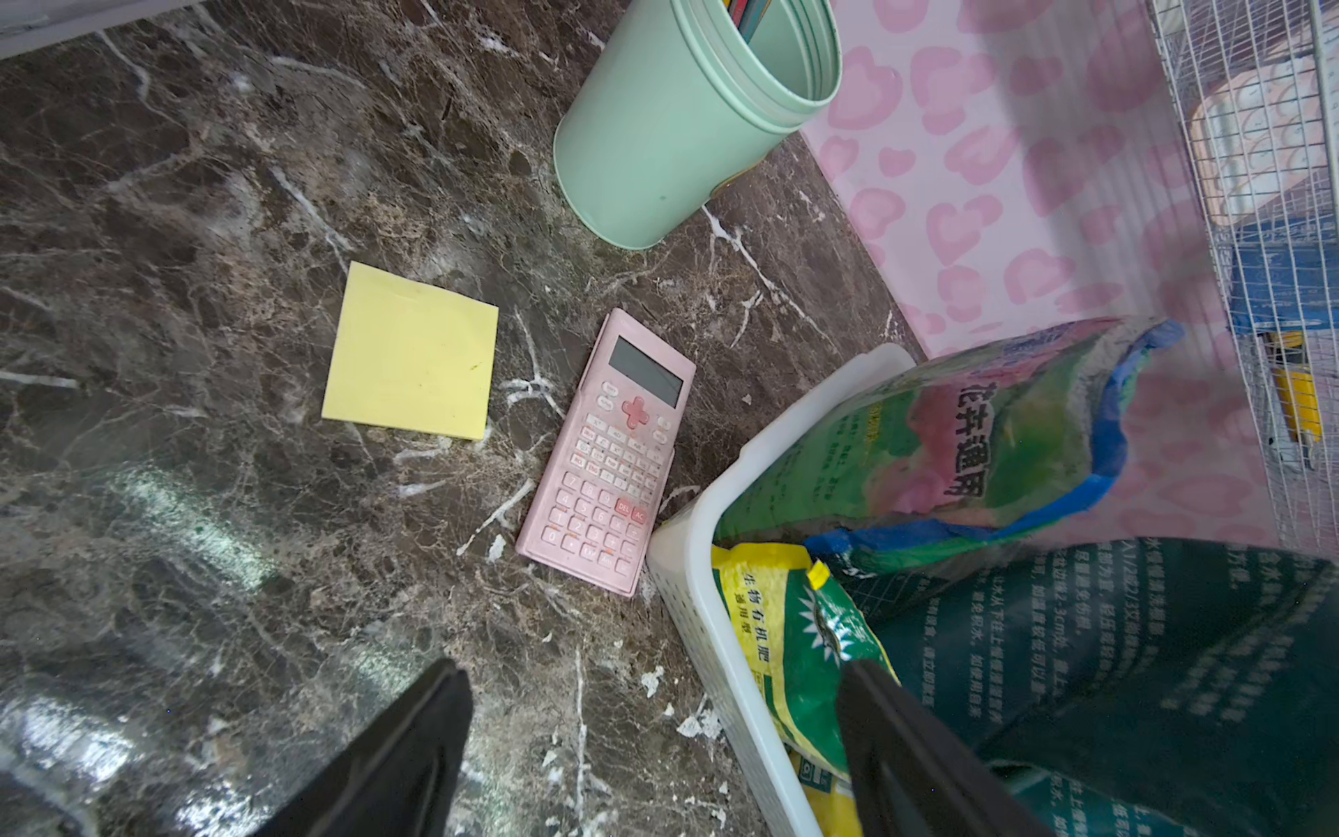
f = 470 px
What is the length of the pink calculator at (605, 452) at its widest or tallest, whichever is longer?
approx. 16.0 cm

